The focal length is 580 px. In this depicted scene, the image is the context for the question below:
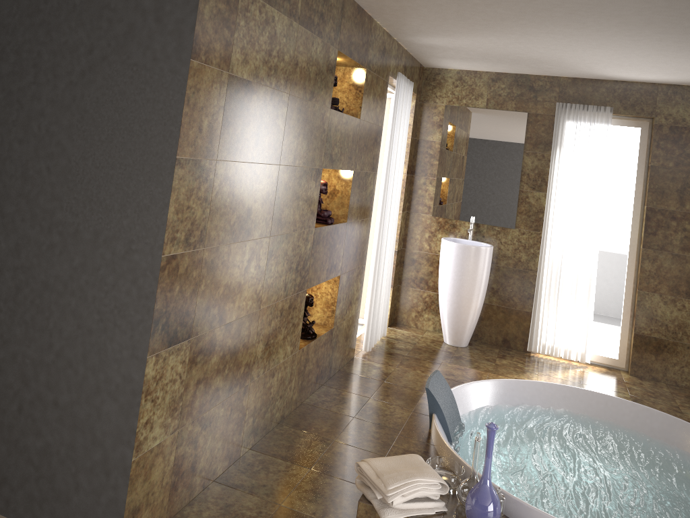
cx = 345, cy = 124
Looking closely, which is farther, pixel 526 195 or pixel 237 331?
pixel 526 195

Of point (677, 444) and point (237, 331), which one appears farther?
point (677, 444)

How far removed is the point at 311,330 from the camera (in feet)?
12.1

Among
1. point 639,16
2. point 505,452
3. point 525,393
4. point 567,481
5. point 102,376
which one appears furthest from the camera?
point 525,393

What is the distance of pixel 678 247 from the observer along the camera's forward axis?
488cm

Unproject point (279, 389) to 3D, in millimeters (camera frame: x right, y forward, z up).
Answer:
(-357, 3195, -1450)

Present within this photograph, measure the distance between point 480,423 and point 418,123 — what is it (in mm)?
2926

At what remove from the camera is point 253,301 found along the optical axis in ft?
9.13

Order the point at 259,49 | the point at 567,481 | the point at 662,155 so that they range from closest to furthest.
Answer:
the point at 259,49 < the point at 567,481 < the point at 662,155

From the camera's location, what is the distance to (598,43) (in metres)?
3.97

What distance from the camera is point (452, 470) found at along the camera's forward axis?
2665 mm

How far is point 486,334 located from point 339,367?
1.78 m

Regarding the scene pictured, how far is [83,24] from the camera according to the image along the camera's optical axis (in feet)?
7.56

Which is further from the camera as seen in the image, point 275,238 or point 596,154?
point 596,154

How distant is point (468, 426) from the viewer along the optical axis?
3310 millimetres

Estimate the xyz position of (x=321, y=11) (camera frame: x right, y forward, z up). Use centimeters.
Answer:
(-13, 320, 62)

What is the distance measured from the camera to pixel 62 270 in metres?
2.22

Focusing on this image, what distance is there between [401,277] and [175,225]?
12.6ft

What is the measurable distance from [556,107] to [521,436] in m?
2.93

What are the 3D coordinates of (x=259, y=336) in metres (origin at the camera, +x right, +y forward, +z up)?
(-0.42, 2.89, -1.05)

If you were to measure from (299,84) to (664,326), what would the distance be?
392 centimetres

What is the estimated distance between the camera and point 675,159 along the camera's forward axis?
4957mm

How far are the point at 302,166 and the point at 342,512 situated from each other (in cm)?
160
